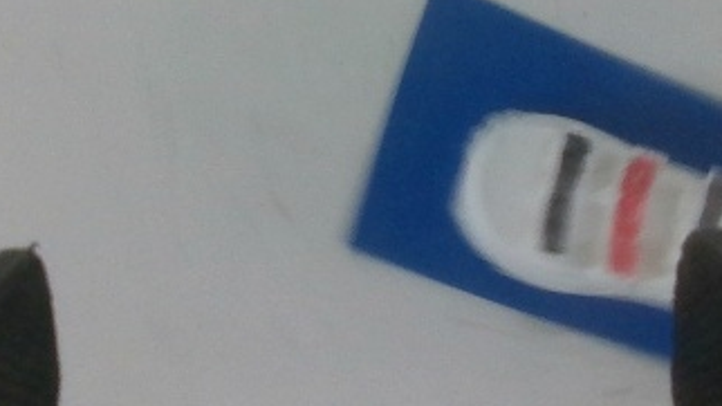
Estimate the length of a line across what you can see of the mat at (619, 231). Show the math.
True size ≈ 9.3 cm
Edges: (581, 327), (677, 86)
Apparent size = √((677 − 581)² + (327 − 86)²) = 259 px
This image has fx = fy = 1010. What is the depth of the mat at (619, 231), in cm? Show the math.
Depth = focal length × true size ÷ apparent size = 1010 × 9.3 ÷ 259 = 36.3 cm
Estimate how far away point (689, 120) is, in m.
0.36
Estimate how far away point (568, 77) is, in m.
0.36
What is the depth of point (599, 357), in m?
0.35
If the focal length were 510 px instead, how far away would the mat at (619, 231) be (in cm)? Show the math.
Depth = focal length × true size ÷ apparent size = 510 × 9.3 ÷ 259 = 18.3 cm
